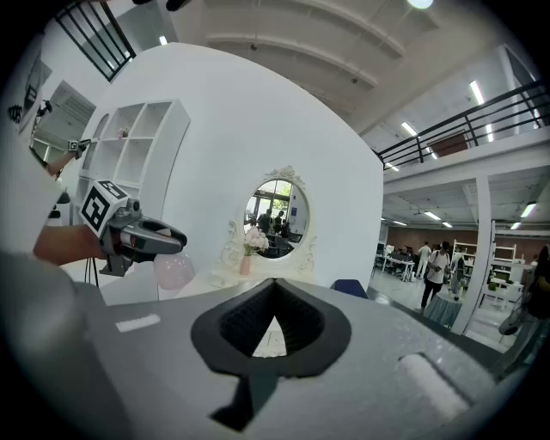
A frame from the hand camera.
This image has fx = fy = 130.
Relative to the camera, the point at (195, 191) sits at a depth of 0.765 m.
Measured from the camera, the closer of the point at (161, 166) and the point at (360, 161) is the point at (161, 166).
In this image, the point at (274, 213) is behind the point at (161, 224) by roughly 0.677 m.
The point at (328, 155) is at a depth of 0.931 m.
